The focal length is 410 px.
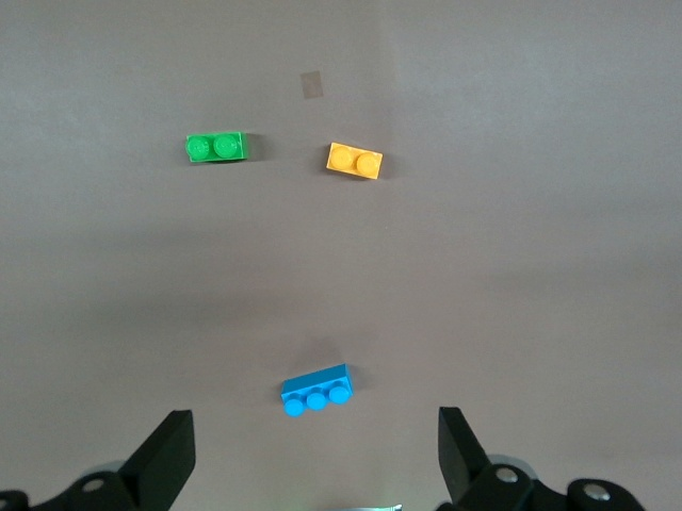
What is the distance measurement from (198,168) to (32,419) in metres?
0.447

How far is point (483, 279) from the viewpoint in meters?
0.571

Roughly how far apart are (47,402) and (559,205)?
2.528 feet

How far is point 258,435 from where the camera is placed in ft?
2.032

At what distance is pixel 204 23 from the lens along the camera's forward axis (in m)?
0.479

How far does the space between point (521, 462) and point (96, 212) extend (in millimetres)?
723

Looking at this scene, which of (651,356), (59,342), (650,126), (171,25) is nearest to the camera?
(171,25)

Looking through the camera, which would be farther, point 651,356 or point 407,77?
point 651,356

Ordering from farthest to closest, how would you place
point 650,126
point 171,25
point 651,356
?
1. point 651,356
2. point 650,126
3. point 171,25

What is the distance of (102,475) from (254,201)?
1.480 feet

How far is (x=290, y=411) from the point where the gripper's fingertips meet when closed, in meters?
0.424

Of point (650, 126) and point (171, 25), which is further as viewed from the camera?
point (650, 126)

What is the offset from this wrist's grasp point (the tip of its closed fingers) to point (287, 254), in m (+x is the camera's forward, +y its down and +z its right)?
(0.388, -0.069, -0.066)

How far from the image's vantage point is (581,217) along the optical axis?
55.5 cm

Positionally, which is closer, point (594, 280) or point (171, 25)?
point (171, 25)

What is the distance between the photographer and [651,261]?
574mm

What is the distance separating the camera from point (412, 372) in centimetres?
60.3

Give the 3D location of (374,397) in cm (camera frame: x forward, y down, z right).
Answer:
(61.1, 20.4, 4.5)

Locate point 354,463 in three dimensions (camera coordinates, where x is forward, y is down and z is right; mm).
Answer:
(639, 317, 16)

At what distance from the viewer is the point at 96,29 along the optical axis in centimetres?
47.6

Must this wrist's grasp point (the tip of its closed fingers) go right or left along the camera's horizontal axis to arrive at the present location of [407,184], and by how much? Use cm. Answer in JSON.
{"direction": "right", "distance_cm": 9.2}

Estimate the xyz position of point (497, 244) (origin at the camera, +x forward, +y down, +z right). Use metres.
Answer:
(0.560, -0.021, 0.208)

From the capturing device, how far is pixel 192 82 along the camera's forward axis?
1.624 ft

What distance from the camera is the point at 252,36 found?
0.485m

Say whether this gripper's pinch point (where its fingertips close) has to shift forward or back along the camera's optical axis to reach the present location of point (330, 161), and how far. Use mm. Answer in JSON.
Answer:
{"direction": "forward", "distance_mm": 318}

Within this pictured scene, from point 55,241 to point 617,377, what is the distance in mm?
819

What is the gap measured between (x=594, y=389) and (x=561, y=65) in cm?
46.6
